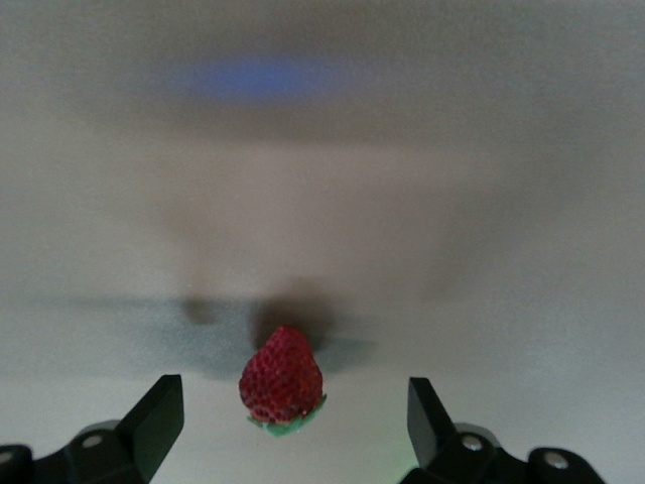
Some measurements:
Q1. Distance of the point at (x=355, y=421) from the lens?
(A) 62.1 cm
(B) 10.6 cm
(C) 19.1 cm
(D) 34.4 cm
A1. (C) 19.1 cm

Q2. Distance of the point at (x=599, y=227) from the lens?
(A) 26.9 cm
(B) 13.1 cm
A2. (B) 13.1 cm

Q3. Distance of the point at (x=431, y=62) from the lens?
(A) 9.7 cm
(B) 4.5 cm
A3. (A) 9.7 cm

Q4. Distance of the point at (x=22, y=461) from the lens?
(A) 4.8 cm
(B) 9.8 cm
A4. (B) 9.8 cm

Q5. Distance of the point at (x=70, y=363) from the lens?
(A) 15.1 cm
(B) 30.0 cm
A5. (A) 15.1 cm

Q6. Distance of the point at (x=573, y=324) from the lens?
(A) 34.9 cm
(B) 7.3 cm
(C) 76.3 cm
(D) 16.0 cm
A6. (D) 16.0 cm

